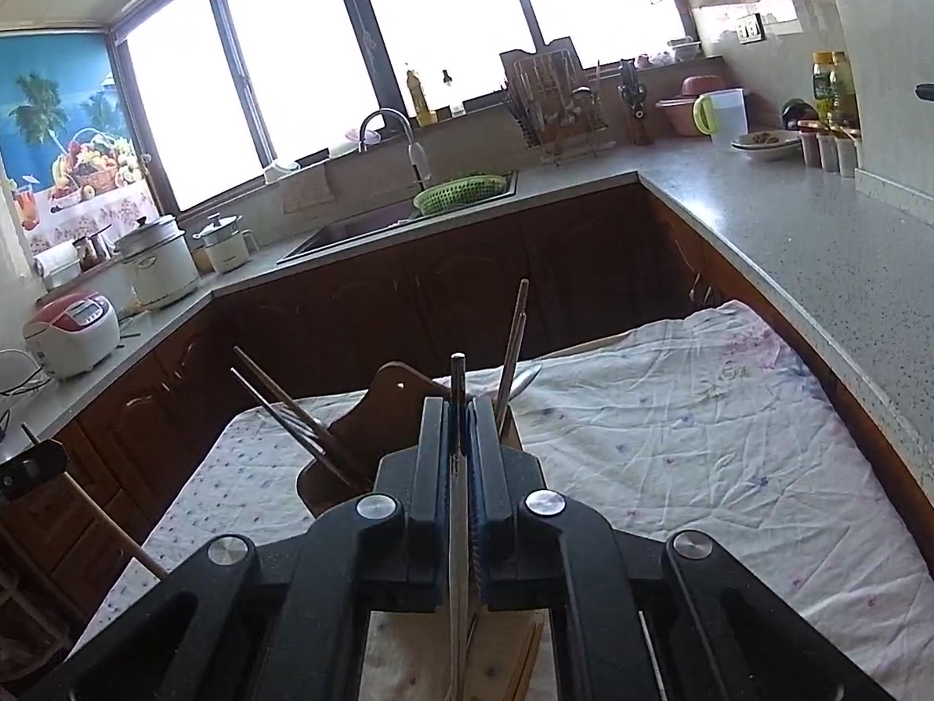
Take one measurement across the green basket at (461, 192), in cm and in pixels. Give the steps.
Physical span: about 29.9 cm
Edge pixels: (415, 206), (506, 178)
Apparent span = sqrt((506 - 415)^2 + (206 - 178)^2) = 95 px
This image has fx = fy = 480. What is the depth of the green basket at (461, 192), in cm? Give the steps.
Depth = focal length * physical span / apparent span = 480 * 29.9 / 95 = 151.1 cm
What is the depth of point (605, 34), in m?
1.78
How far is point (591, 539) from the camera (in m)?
0.07
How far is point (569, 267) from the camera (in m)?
1.39
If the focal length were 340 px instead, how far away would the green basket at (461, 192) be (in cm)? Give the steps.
Depth = focal length * physical span / apparent span = 340 * 29.9 / 95 = 107.0 cm
